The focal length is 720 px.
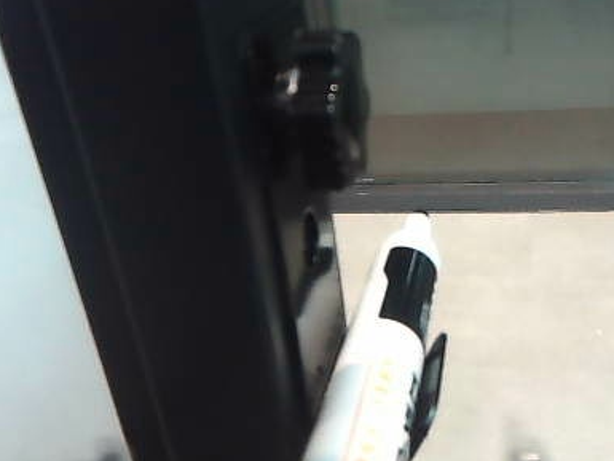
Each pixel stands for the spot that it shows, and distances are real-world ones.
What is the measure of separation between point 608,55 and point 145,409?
1.68 m

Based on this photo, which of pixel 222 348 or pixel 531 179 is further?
pixel 531 179

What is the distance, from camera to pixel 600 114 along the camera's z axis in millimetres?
1648

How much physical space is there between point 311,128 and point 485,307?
1.44 meters

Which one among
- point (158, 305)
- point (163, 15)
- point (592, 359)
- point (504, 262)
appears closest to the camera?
point (163, 15)

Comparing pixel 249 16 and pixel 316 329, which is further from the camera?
pixel 316 329

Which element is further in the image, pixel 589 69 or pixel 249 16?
pixel 589 69

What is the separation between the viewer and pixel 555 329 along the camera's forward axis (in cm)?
138.6

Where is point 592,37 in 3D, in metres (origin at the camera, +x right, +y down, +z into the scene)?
(0.642, -0.435, 1.562)

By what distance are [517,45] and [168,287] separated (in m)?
1.65

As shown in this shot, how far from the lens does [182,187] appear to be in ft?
0.29

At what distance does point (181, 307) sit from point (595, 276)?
155.2cm

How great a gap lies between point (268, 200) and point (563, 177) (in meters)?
1.78

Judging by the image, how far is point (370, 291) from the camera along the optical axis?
0.455 feet

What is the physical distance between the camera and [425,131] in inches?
70.00

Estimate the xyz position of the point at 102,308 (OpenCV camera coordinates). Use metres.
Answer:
(-0.030, 0.011, 0.111)

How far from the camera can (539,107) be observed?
1.67 metres

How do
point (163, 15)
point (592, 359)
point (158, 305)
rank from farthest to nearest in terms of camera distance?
point (592, 359) → point (158, 305) → point (163, 15)

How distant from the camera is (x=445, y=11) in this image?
1613 mm

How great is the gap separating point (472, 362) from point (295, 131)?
1.31 m

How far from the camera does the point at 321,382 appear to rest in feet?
0.39

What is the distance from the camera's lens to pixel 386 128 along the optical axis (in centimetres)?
179.7

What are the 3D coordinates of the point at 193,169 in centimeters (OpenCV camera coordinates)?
(-1.3, -0.7, 8.8)
